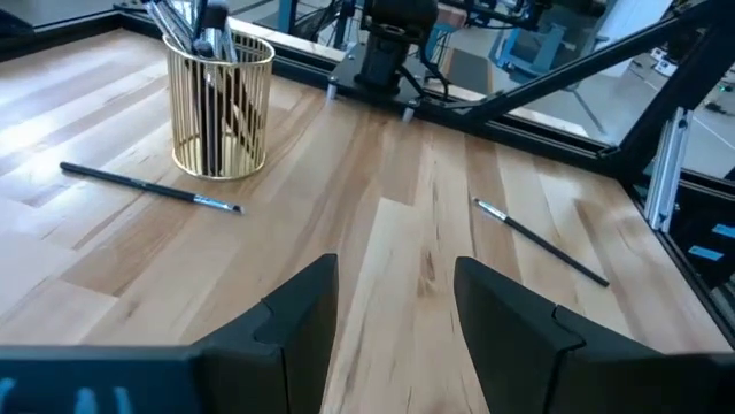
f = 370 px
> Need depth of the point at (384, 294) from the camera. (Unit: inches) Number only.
10.5
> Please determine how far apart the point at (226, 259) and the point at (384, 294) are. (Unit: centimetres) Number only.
11.3
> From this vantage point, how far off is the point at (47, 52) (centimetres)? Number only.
41.6
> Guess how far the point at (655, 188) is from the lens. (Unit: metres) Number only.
0.452
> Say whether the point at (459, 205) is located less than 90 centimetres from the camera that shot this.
Yes
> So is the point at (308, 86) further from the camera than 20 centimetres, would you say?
Yes
